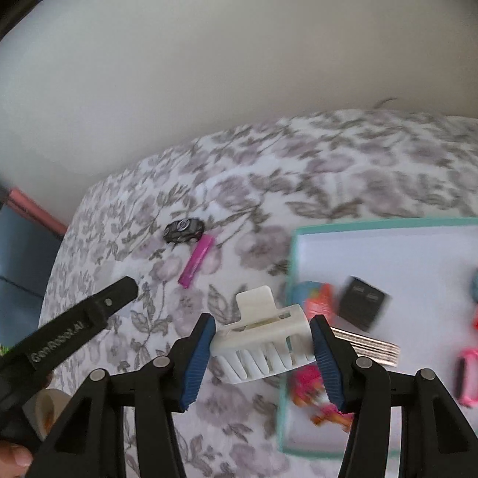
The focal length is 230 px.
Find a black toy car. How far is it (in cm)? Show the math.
Pixel: (187, 229)
Endpoints: (184, 218), (184, 242)
Span in the image = 242 - 218 = 24 px
Actual span ≈ 3.4 cm
Distance from the camera = focal length · actual span / span in the image = 230 · 3.4 / 24 = 32.6 cm
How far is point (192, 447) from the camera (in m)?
0.199
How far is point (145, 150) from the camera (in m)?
0.533
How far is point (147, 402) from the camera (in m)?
0.054
